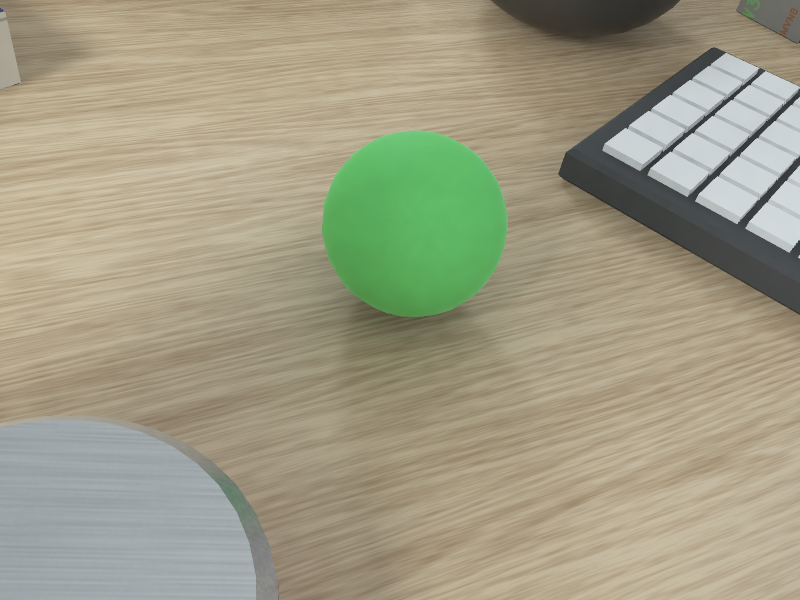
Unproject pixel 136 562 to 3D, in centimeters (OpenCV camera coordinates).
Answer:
(-4.6, 4.6, 14.0)

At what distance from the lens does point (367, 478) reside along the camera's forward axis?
7.81 inches

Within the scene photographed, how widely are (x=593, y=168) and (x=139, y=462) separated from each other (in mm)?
196

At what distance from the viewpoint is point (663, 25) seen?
40.7 centimetres

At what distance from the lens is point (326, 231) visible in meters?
0.218

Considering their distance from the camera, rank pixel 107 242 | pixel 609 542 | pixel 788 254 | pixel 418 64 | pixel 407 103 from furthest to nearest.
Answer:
1. pixel 418 64
2. pixel 407 103
3. pixel 788 254
4. pixel 107 242
5. pixel 609 542

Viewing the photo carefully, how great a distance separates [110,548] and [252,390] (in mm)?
75

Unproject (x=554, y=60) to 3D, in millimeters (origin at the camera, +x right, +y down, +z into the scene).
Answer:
(71, -110, 365)

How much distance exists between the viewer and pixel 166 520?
0.146m

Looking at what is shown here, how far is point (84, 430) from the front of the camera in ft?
0.515

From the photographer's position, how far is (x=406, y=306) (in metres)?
0.216

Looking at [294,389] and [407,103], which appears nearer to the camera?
[294,389]

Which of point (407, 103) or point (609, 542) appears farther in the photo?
point (407, 103)

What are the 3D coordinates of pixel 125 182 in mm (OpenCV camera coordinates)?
(-91, -39, 264)

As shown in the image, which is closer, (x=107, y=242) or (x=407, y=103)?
(x=107, y=242)

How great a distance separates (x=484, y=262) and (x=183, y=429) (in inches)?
3.51

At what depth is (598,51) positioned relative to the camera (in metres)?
0.377

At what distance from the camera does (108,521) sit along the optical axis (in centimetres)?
14.4

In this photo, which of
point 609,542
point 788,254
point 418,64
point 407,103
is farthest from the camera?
point 418,64

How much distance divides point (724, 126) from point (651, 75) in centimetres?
6.8

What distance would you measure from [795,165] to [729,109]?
0.117ft

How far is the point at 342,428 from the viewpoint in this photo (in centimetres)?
20.8
